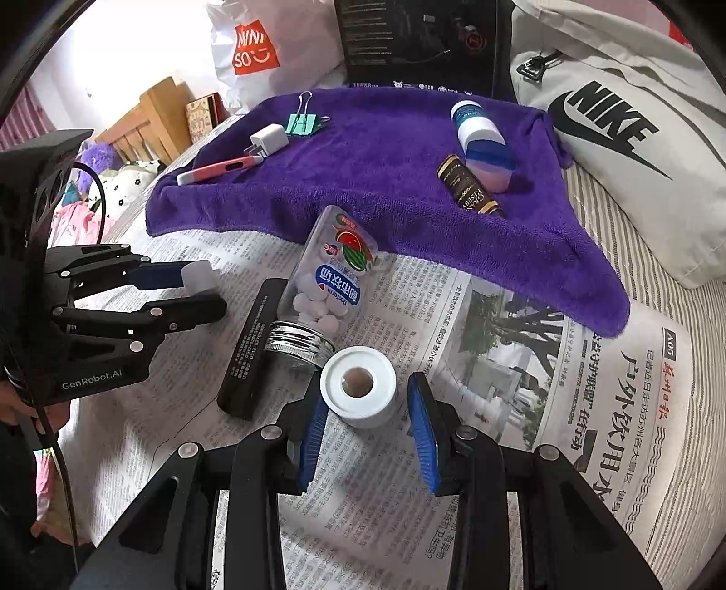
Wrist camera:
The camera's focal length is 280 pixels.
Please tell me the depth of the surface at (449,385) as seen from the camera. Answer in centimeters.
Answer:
It's about 12.2 cm away.
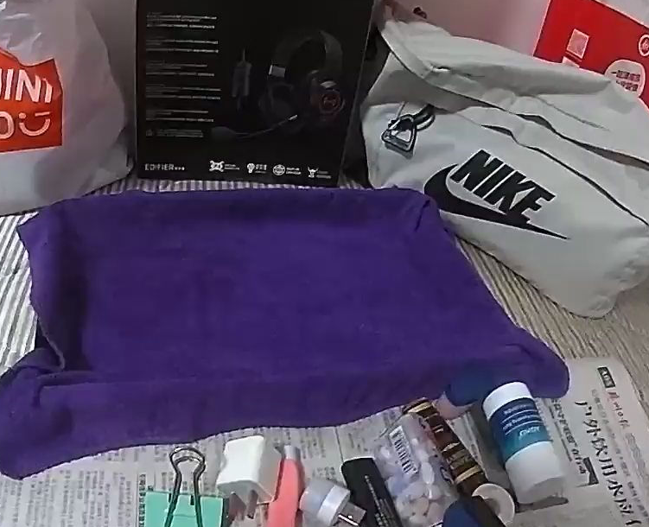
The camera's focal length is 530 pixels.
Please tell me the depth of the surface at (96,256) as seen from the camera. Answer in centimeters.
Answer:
It's about 39.2 cm away.
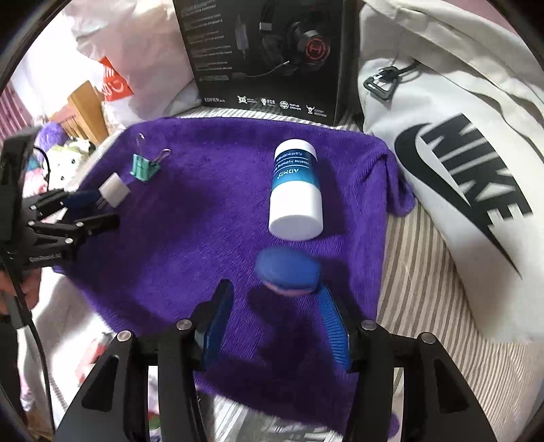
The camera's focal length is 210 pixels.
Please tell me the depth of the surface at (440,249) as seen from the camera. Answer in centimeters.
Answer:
It's about 14.0 cm away.
